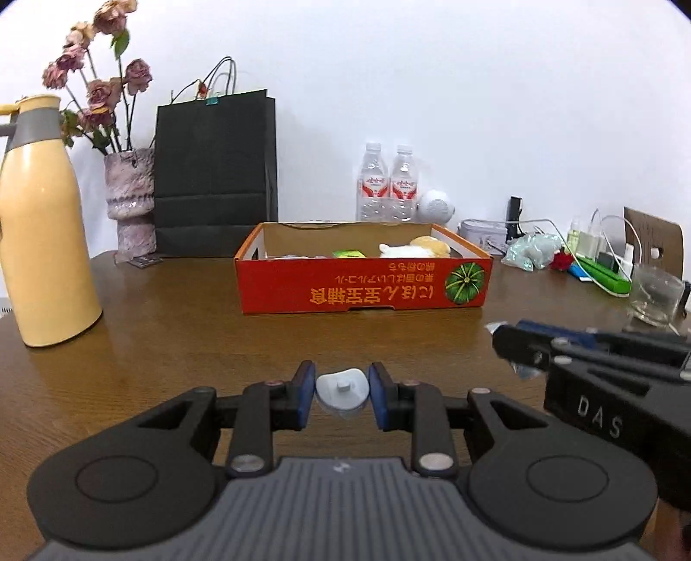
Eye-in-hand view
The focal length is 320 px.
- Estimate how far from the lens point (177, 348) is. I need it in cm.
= 31
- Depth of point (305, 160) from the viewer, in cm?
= 67
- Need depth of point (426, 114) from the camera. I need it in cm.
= 64
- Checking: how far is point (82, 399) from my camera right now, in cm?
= 21
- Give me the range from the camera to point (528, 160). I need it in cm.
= 68
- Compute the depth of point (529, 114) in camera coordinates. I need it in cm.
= 64
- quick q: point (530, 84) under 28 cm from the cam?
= No
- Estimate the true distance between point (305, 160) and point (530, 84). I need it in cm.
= 62
